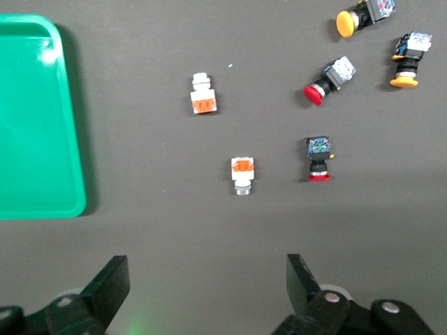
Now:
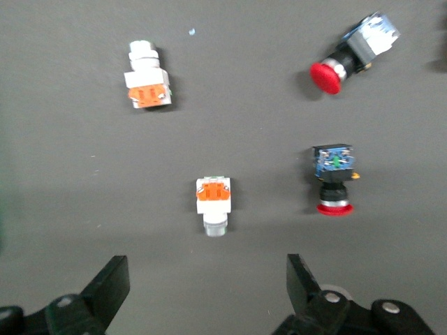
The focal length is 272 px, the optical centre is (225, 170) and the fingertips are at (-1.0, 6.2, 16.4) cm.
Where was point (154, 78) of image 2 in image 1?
[208, 95]
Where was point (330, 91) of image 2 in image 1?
[315, 103]
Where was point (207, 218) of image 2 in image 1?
[238, 183]
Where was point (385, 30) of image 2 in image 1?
[348, 67]
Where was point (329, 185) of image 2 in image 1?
[315, 162]
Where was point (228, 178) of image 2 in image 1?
[252, 157]
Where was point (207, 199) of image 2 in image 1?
[239, 170]
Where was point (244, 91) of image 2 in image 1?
[262, 102]
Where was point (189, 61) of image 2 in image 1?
[228, 83]
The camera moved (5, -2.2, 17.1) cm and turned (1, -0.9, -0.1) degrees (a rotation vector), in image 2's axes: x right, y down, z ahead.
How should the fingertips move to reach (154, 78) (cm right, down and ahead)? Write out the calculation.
Same point in image 1: (208, 95)
Lens distortion: small
Corrected for the turn = (208, 95) rotated by (-1, 0.9, 0.1) degrees = (212, 100)
Parallax in x = 212 - 154 = 58 px
Pixels from centre = 212 - 225 = -13 px
Depth = (focal length * move right - pixels from centre * move ahead) / parallax = (272 * 5 - (-13) * 17.1) / 58 = (1360 - (-222.3)) / 58 = 1582.3 / 58 = 27.3 cm
Right of the camera = (x - centre x) * depth / focal length = (154 - 225) * 27.3 / 272 = -7.1 cm
Down from the camera = (y - centre y) * depth / focal length = (78 - 170) * 27.3 / 272 = -9.2 cm
Offset = (right, down, depth) - fingertips = (-7.1, -9.2, 27.3) - (-1.0, 6.2, 16.4) = (-6.1, -15.4, 10.9) cm
Between the fingers? no
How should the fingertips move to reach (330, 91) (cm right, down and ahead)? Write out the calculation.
Same point in image 1: (315, 103)
Lens distortion: small
Corrected for the turn = (315, 103) rotated by (-1, 0.9, 0.1) degrees = (319, 108)
Parallax in y = 108 - 91 = 17 px
Pixels from centre = 108 - 170 = -62 px
Depth = (focal length * move down - pixels from centre * move ahead) / parallax = (272 * (-2.2) - (-62) * 17.1) / 17 = (-598.4 - (-1060.2)) / 17 = 461.8 / 17 = 27.2 cm
Right of the camera = (x - centre x) * depth / focal length = (330 - 225) * 27.2 / 272 = 10.5 cm
Down from the camera = (y - centre y) * depth / focal length = (91 - 170) * 27.2 / 272 = -7.9 cm
Offset = (right, down, depth) - fingertips = (10.5, -7.9, 27.2) - (-1.0, 6.2, 16.4) = (11.5, -14.1, 10.8) cm
Between the fingers? no
